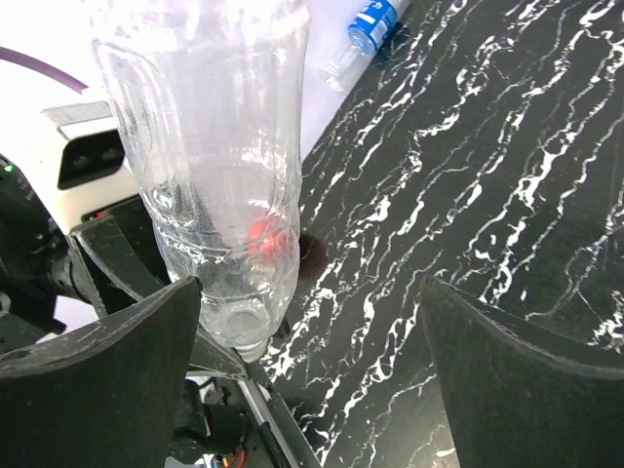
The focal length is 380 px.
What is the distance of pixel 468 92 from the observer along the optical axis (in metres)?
0.51

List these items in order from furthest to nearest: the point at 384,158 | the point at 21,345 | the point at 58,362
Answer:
the point at 384,158 → the point at 21,345 → the point at 58,362

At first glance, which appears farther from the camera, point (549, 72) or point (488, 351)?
point (549, 72)

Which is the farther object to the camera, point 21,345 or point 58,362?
point 21,345

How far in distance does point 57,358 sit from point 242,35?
0.09 m

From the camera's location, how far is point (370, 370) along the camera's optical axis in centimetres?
44.8

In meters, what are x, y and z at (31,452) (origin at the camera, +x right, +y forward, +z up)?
(-0.047, 0.063, -0.036)

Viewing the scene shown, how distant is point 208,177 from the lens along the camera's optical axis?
135 mm

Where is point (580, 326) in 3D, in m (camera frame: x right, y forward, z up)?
(0.229, 0.327, -0.076)

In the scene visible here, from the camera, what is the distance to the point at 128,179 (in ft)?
0.80

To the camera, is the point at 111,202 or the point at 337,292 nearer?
the point at 111,202

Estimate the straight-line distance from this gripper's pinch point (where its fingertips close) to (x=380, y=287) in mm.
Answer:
349

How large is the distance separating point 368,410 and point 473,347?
37.0cm

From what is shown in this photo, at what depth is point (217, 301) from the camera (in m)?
0.17

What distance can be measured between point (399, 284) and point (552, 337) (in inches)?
15.13

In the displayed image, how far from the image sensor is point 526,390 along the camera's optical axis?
76 mm

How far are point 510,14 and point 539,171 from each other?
26.0cm

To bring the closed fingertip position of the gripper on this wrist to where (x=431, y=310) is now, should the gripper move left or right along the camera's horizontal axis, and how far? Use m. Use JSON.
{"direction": "right", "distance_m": 0.043}

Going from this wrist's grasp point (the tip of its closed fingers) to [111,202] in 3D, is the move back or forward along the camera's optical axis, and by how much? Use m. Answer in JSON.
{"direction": "forward", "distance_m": 0.086}

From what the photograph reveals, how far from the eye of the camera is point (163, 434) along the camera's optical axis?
0.363 feet

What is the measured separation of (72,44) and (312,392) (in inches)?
22.30

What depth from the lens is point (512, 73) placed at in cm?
47.4

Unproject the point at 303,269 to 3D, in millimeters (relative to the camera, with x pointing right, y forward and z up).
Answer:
(-19, 595, -49)

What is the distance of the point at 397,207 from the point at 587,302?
0.25m

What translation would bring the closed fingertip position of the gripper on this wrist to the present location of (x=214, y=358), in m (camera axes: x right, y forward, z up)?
(-0.055, 0.063, -0.048)

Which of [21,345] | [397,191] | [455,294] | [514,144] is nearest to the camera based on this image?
[455,294]

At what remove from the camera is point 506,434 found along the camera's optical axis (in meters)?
0.08
